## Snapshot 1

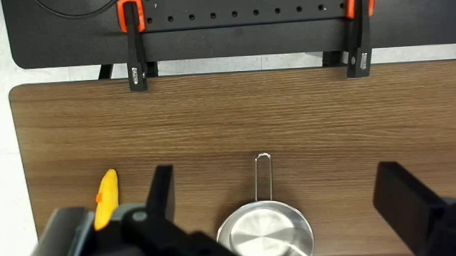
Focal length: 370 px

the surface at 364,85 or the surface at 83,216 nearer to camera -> The surface at 83,216.
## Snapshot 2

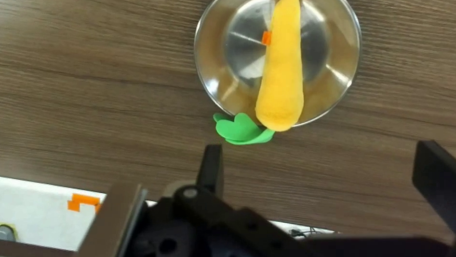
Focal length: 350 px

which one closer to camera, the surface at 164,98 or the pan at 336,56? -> The pan at 336,56.
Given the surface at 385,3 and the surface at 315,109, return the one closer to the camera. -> The surface at 385,3.
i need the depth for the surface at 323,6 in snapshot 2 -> 27.0 cm.
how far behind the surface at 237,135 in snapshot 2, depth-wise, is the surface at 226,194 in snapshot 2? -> 6.9 cm.
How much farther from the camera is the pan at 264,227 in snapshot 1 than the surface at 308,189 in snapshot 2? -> 14.3 cm.
